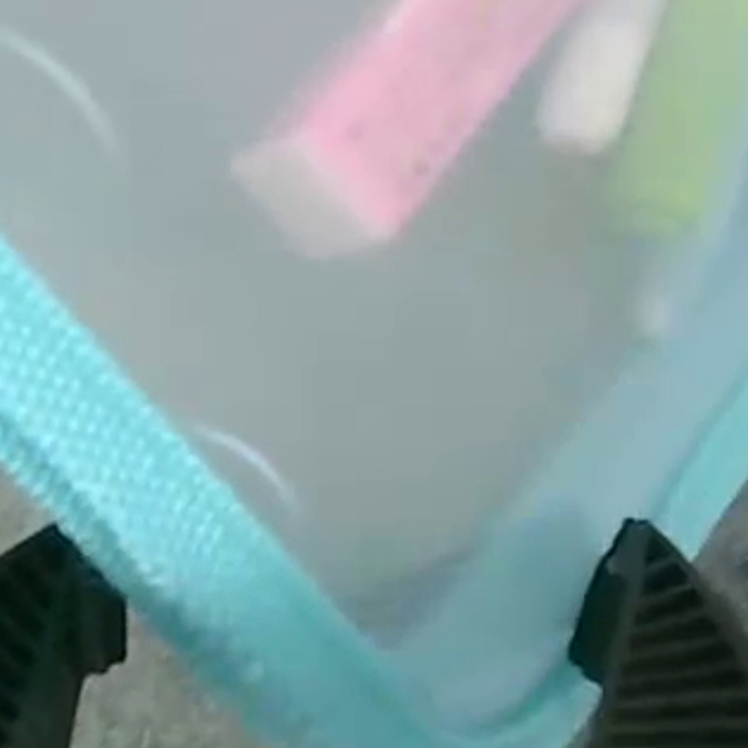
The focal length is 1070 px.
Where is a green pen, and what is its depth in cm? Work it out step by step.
Position in the image: (692, 81)
Opposite edges: (650, 58), (747, 91)
Apparent span = √((747 − 650)² + (91 − 58)²) = 102 px
True span ≈ 1.7 cm
Distance = focal length × true span ÷ apparent span = 1070 × 1.7 ÷ 102 = 17.8 cm
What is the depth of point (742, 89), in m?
0.170
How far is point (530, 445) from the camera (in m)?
0.162
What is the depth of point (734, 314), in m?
0.171
